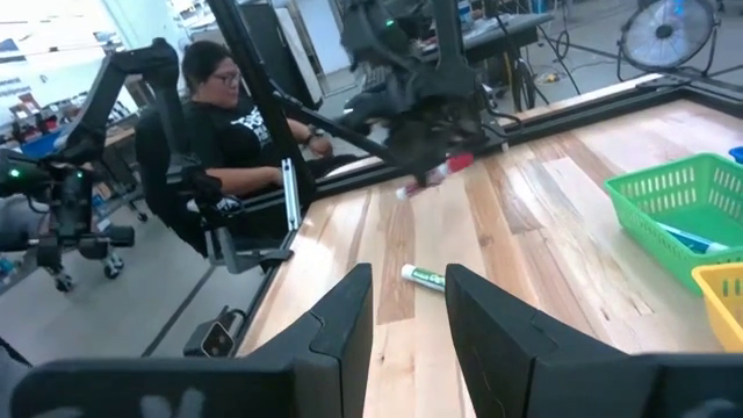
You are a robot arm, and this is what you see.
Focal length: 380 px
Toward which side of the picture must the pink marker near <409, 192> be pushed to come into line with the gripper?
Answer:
left
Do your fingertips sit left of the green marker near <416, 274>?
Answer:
Yep
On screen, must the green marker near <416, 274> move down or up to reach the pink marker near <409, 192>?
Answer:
up
